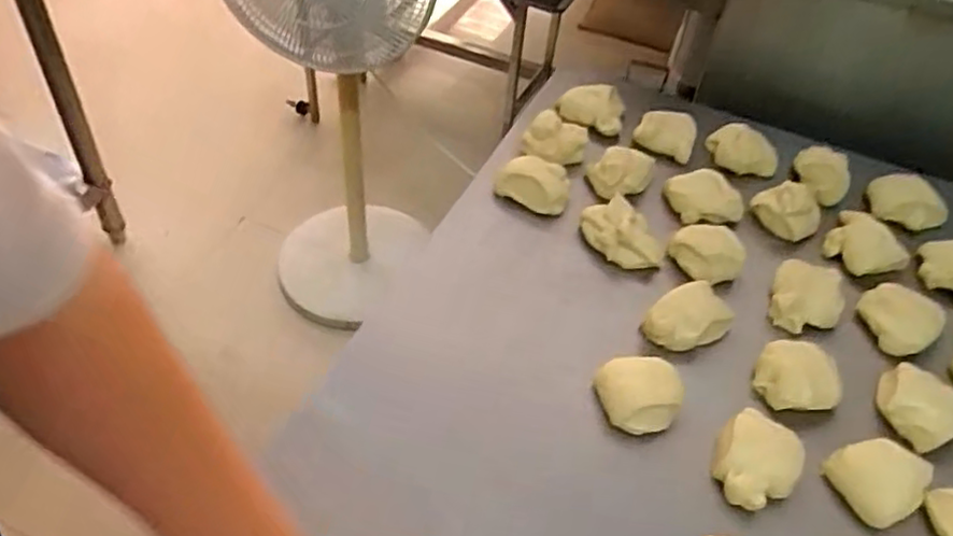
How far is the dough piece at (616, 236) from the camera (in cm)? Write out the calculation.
Opposite edges: (615, 195), (661, 266)
True span ≈ 7.7 cm
Span in pixels = √((661 − 615)² + (266 − 195)²) = 85 px
Focal length ≈ 750 px
Depth = focal length × true span ÷ span in pixels = 750 × 7.7 ÷ 85 = 67.9 cm
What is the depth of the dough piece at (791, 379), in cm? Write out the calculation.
Opposite edges: (751, 383), (842, 383)
True span ≈ 7.1 cm
Span in pixels = 842 − 751 = 91 px
Depth = focal length × true span ÷ span in pixels = 750 × 7.1 ÷ 91 = 58.5 cm
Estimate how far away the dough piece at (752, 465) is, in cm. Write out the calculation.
Opposite edges: (778, 422), (732, 505)
True span ≈ 6.7 cm
Span in pixels = √((778 − 732)² + (505 − 422)²) = 95 px
Depth = focal length × true span ÷ span in pixels = 750 × 6.7 ÷ 95 = 52.9 cm
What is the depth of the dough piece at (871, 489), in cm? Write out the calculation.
Opposite edges: (846, 445), (906, 518)
True span ≈ 6.6 cm
Span in pixels = √((906 − 846)² + (518 − 445)²) = 94 px
Depth = focal length × true span ÷ span in pixels = 750 × 6.6 ÷ 94 = 52.7 cm
